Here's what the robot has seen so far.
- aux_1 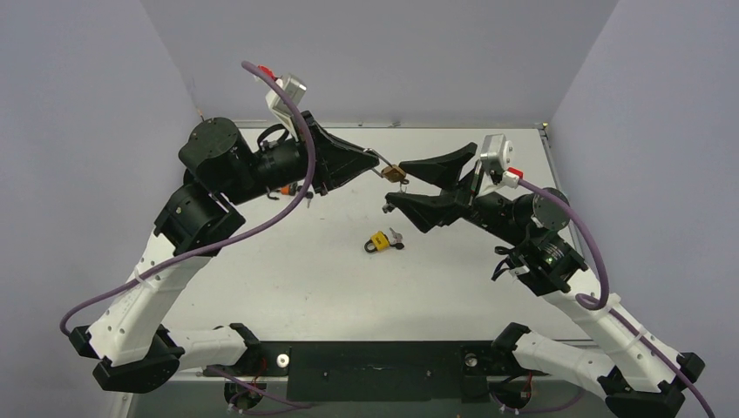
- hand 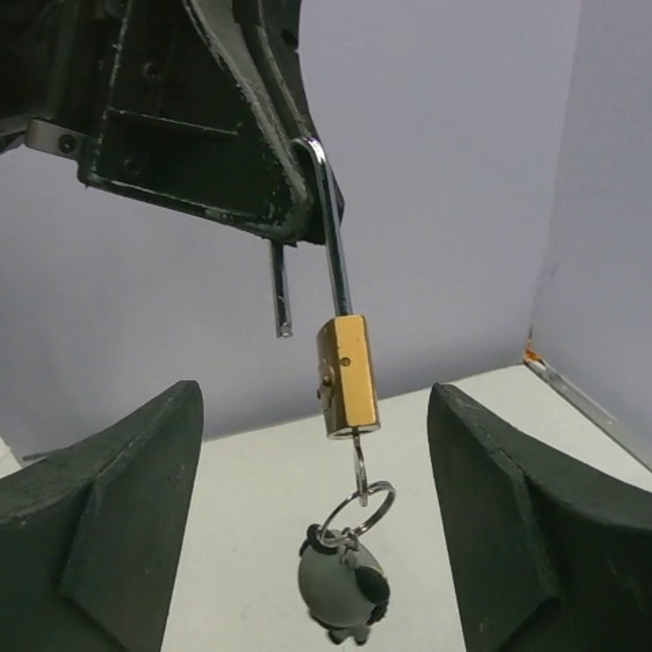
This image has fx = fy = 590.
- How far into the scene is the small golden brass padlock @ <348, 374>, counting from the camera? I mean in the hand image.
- 13.1 cm
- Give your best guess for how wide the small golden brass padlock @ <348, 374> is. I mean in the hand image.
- 1.2 cm
